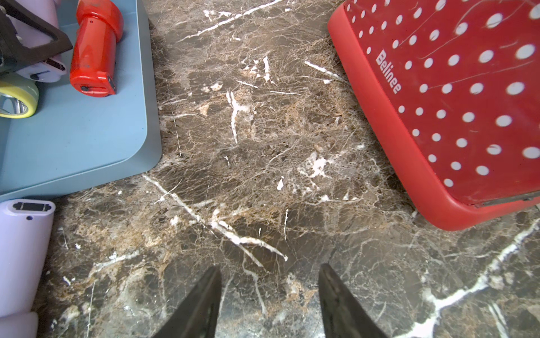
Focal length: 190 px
what correction lines the end effector up with the blue-grey storage box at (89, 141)? horizontal and vertical
I need it in centimetres. Format: JSON Use signs: + is left and down.
Answer: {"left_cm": 21.0, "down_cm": -1.6}
Compute the x-y correction (tool frame, no approach) needed to point the gripper at the red flashlight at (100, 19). I need it in centimetres. Format: JSON Positive means left and down.
Answer: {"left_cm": 21.3, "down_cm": -13.7}
From the camera, how far is the red flashlight (centimetres)? Format: JSON
Answer: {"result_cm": 23.5}
How far to go forward till I'm level with the blue-grey storage box (centimetres)? Format: JSON
Answer: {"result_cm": 14.3}
